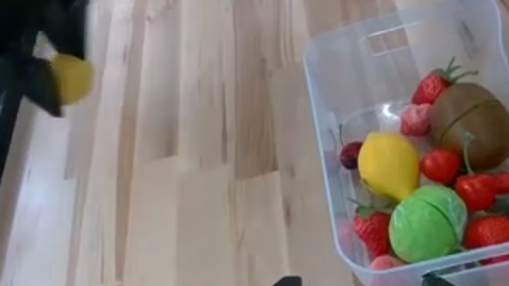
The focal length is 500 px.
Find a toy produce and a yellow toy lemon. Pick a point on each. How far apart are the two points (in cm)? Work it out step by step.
Toy produce: pixel (439, 162), depth ≈ 33.4 cm
Yellow toy lemon: pixel (388, 154), depth ≈ 34.5 cm
Offset across the image ≈ 3.3 cm
Depth offset = 34.5 - 33.4 = 1.1 cm
Straight-line distance = √(offset across the image² + depth offset²) = √(3.3² + 1.1²) = 3.5 cm
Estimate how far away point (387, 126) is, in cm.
40.4
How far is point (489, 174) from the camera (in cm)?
35.6
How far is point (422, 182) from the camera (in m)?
0.35
